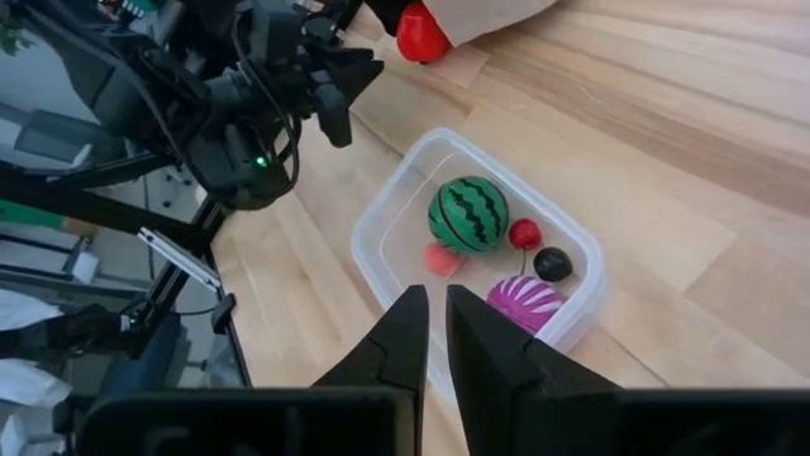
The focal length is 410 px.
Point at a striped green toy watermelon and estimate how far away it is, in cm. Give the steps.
Pixel: (468, 215)
Endpoints: (429, 215), (508, 215)
Size in pixels = 508 − 429 = 79 px
Physical size ≈ 5.7 cm
Depth = focal length × physical size ÷ size in pixels = 410 × 5.7 ÷ 79 = 29.6 cm
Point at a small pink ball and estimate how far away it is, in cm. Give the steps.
Pixel: (443, 261)
Endpoints: (424, 252), (456, 270)
Size in pixels = √((456 − 424)² + (270 − 252)²) = 37 px
Physical size ≈ 3.1 cm
Depth = focal length × physical size ÷ size in pixels = 410 × 3.1 ÷ 37 = 34.4 cm
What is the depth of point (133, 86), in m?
0.323
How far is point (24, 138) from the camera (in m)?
2.899
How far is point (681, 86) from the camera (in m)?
0.285
